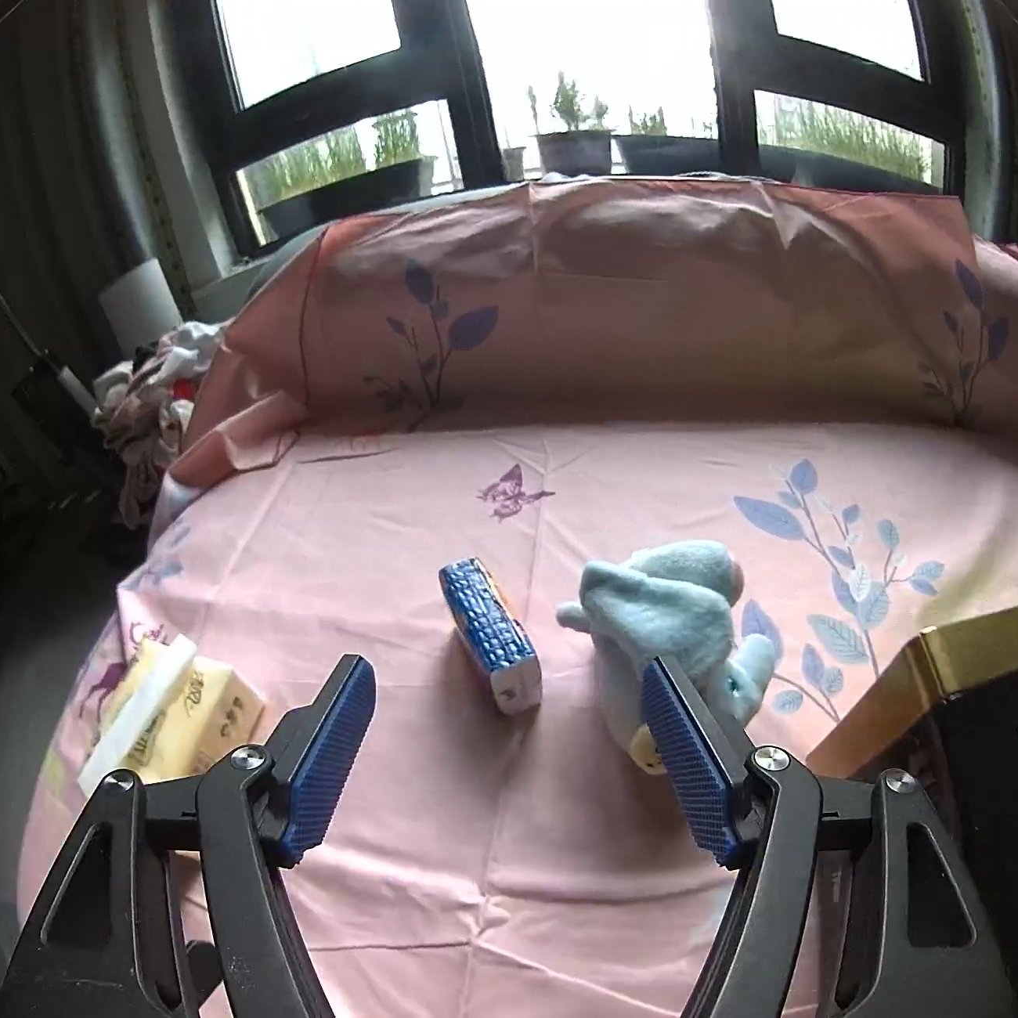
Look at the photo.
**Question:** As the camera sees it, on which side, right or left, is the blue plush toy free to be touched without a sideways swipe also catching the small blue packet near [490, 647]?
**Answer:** right

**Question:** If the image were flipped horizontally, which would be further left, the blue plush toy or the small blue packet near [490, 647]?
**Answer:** the blue plush toy

